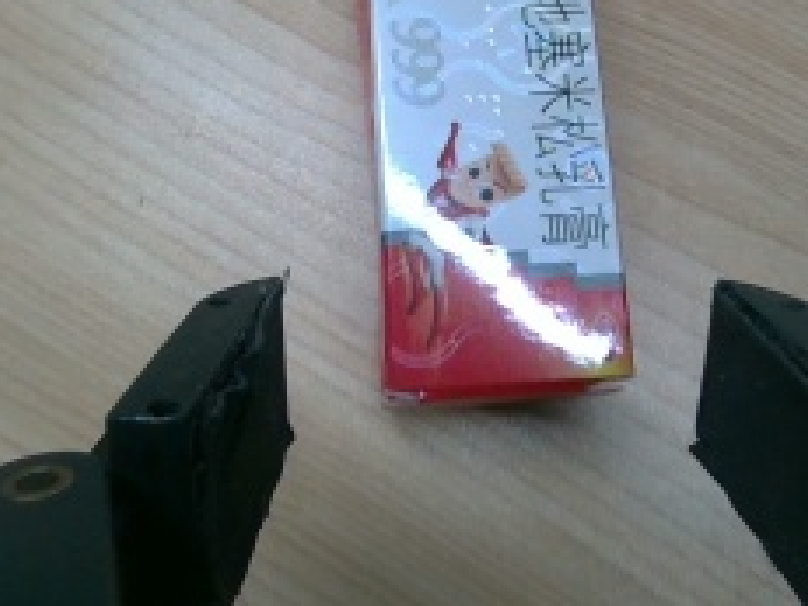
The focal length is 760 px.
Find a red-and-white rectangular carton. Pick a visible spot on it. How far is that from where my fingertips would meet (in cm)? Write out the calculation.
Where the fingertips would meet: pixel (488, 341), depth: about 11.2 cm
Red-and-white rectangular carton: pixel (505, 274), depth: about 12.4 cm
Forward = object depth - fingertip depth = 12.4 - 11.2 = 1.2 cm
Right of the fingertips: about 0.4 cm
Down from the fingertips: about -1.0 cm
Straight-line distance = sqrt(forward^2 + right^2 + down^2) = sqrt(1.2^2 + 0.4^2 + (-1.0)^2) = 1.6 cm
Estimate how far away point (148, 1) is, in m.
0.161
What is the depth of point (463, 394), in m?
0.122
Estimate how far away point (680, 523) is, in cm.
14.1
